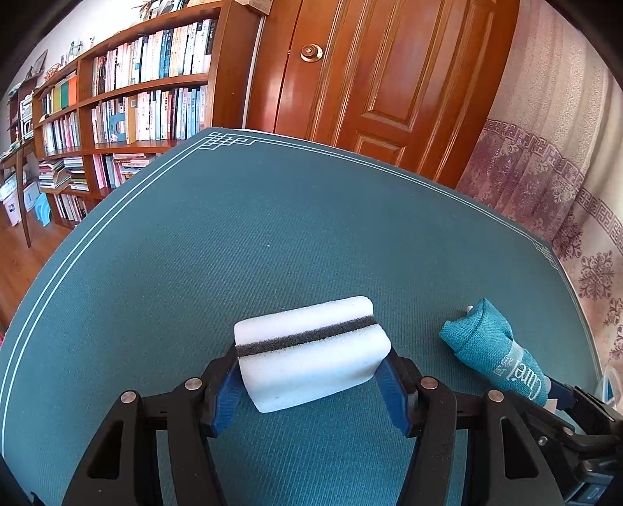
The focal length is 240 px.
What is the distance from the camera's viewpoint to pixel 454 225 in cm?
26.6

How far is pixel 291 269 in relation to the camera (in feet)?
0.551

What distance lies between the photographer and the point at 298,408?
10.8cm

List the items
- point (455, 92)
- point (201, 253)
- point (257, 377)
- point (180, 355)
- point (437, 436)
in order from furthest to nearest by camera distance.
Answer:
point (455, 92) > point (201, 253) > point (180, 355) > point (257, 377) > point (437, 436)

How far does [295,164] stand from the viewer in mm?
280

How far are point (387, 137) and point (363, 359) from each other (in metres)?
0.854

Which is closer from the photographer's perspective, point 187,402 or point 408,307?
point 187,402

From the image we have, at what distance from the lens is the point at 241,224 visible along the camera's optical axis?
0.189m

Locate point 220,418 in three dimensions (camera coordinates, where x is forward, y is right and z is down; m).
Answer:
(0.067, -0.032, 0.049)

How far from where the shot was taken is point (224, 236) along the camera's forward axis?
0.177 metres

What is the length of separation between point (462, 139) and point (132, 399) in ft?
3.331

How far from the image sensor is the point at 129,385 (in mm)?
91

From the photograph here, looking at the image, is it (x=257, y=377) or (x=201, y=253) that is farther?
(x=201, y=253)

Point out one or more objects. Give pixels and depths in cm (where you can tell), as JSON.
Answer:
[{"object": "wooden door", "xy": [382, 70]}, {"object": "patterned pink curtain", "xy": [553, 164]}, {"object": "teal table mat", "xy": [273, 218], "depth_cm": 20.1}]

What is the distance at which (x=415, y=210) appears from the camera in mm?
264

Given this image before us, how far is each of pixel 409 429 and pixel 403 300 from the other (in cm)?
11.6

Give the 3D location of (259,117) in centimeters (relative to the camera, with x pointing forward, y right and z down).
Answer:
(74.4, -20.1, -58.5)

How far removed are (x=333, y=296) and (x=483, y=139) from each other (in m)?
0.821
